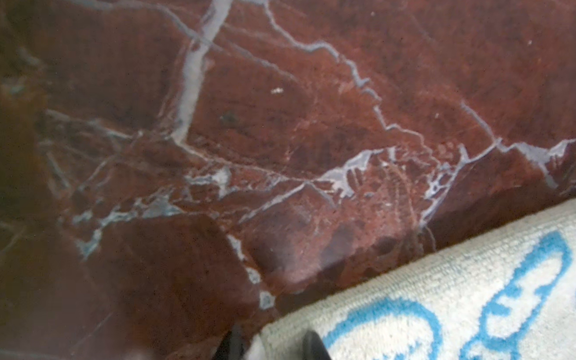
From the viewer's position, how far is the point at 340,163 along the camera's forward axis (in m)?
0.099

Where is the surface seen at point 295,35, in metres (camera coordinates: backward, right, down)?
(-0.088, 0.002, -0.040)

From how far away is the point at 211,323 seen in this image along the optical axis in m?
0.093

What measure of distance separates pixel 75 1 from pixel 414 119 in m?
0.104

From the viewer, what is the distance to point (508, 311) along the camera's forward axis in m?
0.119

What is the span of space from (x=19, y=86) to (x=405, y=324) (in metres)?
0.132

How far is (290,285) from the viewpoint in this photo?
3.92 inches

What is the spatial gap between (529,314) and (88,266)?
16.0 cm

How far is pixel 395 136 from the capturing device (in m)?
0.103

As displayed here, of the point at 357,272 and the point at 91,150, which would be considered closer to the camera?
the point at 91,150

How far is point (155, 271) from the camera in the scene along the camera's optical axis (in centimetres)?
8.6

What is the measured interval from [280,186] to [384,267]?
1.94 inches

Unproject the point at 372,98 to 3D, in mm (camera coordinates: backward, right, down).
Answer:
(-98, 27, -25)

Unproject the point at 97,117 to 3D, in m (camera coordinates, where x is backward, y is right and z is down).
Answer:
(-0.076, -0.050, -0.015)

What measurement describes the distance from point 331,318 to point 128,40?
9.8cm

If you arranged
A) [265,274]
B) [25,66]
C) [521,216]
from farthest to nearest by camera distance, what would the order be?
[521,216] > [265,274] > [25,66]

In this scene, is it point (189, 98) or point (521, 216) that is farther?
point (521, 216)

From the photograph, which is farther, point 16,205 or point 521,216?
point 521,216

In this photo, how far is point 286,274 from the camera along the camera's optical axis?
0.099 m

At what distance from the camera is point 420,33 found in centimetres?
10.0

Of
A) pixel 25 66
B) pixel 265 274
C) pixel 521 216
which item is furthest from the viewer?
pixel 521 216

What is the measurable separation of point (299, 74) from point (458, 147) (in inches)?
2.55

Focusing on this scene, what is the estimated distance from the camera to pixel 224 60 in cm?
8.3
